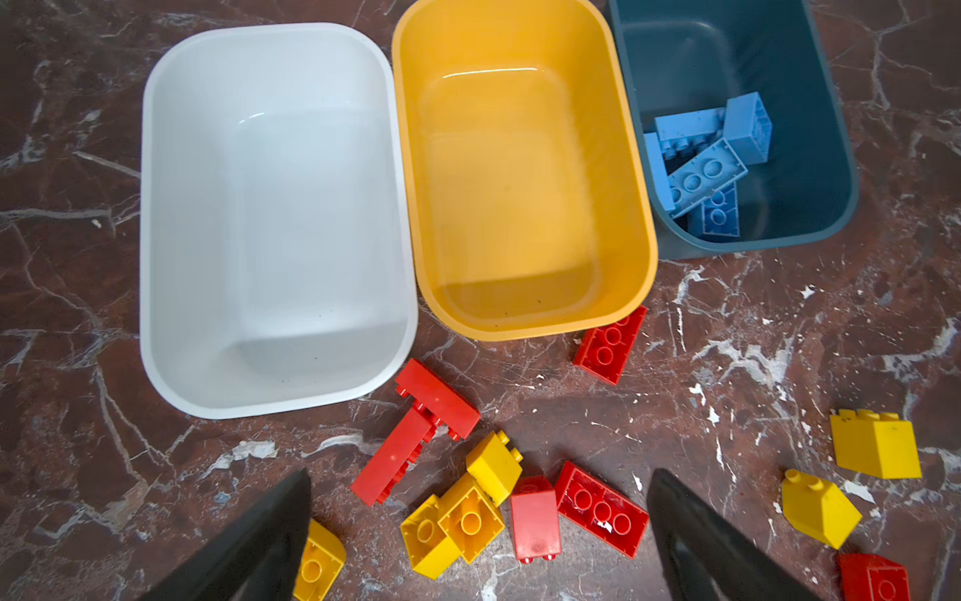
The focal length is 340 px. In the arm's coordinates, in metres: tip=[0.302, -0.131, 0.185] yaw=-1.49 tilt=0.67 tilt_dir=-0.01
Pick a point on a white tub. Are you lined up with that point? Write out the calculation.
White tub: at (271, 208)
Spot straight below the gripper: (460, 420)
Offset right in the image ≈ -0.158 m
Offset up in the image ≈ 0.156 m
Image right, in the arm's axes = (cos(yaw), sin(yaw)) = (cos(-1.49), sin(-1.49)) = (0.081, -0.997)
Image up, in the arm's axes = (-sin(yaw), cos(yaw)) = (0.997, 0.081)
Move = offset right * image right + offset up * image up = -0.158 * (0.081, -0.997) + 0.156 * (0.997, 0.081) = (0.143, 0.170) m
Target = tip + move = (0.302, -0.131) + (0.143, 0.170) = (0.445, 0.039) m
Distance to move = sqrt(0.143^2 + 0.170^2) = 0.222 m
Lined up (within 0.02 m)? 0.222 >= 0.02, so no
